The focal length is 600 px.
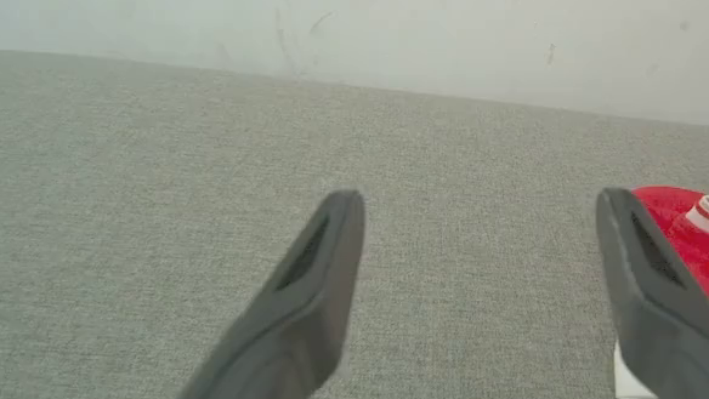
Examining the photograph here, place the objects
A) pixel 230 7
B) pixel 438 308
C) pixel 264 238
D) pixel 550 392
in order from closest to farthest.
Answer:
pixel 550 392 → pixel 438 308 → pixel 264 238 → pixel 230 7

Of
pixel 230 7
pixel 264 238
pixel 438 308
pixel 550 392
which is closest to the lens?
pixel 550 392

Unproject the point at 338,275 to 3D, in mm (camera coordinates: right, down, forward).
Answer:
(-2, 11, 92)

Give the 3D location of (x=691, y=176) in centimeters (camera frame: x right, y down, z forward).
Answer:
(21.0, -1.1, 34.6)

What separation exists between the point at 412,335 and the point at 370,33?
391 millimetres

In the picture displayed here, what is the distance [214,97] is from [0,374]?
21.9cm

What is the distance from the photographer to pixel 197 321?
0.852ft

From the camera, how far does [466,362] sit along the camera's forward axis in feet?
0.782

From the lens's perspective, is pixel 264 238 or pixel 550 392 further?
pixel 264 238

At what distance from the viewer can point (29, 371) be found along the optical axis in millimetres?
247

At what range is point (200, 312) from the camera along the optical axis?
0.864ft

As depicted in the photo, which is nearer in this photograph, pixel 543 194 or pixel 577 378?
pixel 577 378

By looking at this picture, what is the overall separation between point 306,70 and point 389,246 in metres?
0.362

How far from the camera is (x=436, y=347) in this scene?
24.4 centimetres

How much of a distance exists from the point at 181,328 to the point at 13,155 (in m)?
0.162

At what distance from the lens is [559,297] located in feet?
0.858

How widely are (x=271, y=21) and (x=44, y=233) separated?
0.344m

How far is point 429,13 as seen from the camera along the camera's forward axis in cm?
55.4

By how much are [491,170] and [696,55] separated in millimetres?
338

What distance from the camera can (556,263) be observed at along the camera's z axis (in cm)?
27.8

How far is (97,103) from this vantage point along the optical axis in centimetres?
40.8

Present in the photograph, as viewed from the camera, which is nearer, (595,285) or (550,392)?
(550,392)

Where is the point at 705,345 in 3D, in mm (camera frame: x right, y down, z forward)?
(41, 18, 67)
